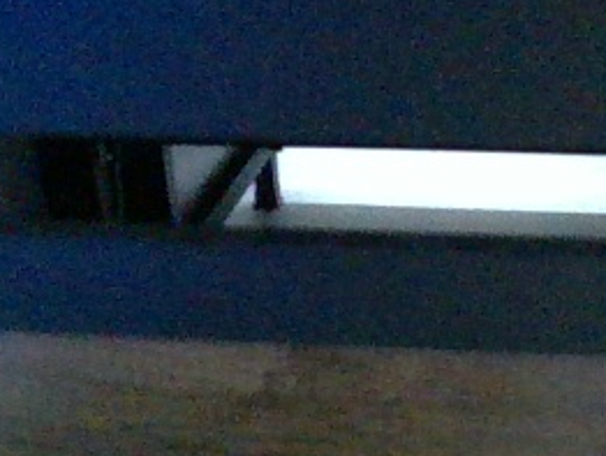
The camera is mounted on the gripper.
Point (579,415): less than 58cm from camera? Answer in JSON.
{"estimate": true}
Tell me how far into the scene point (318,373) sits, measured from the camera. Measure in cm. Roughly is fine. Answer in JSON.
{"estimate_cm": 26}
From the camera, how far is point (287,366) (cm)? Roughly is fine. Answer in JSON.
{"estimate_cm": 26}
